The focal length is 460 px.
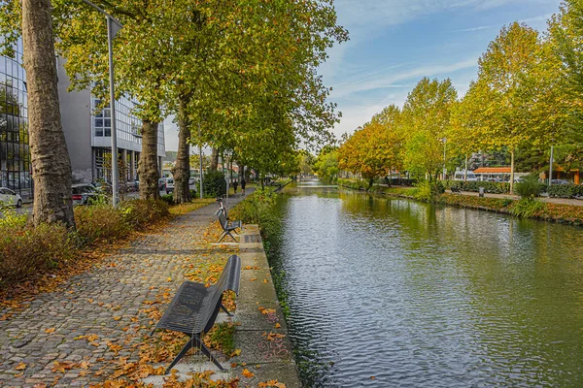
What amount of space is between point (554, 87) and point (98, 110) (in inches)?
1051

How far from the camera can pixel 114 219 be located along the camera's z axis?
42.9ft

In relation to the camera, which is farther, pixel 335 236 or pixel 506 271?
pixel 335 236

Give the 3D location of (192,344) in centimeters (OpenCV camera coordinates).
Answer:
(-98, 151, 461)

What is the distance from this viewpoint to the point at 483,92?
117 feet

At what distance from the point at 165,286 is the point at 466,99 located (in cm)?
4374

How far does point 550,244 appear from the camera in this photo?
16906mm

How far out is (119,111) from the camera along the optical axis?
6825cm

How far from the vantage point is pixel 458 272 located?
40.5ft

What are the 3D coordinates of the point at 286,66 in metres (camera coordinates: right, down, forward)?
(-0.18, -4.33, 15.64)

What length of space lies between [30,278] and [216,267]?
329cm

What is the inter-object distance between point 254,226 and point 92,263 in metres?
5.99

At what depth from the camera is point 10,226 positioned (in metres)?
10.7

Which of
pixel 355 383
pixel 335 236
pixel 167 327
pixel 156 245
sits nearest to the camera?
pixel 167 327

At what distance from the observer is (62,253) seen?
9.37 m

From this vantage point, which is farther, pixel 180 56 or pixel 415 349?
pixel 180 56

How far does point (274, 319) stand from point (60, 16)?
704 inches

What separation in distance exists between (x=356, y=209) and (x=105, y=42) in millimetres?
19866

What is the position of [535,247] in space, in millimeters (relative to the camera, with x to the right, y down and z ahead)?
(8587, 1895, 16234)

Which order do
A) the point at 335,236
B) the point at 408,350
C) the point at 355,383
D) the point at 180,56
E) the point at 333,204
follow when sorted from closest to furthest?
the point at 355,383, the point at 408,350, the point at 180,56, the point at 335,236, the point at 333,204

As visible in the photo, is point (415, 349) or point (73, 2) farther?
point (73, 2)

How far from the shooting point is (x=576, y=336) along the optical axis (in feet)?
25.0

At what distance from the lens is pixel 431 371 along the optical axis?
639 centimetres
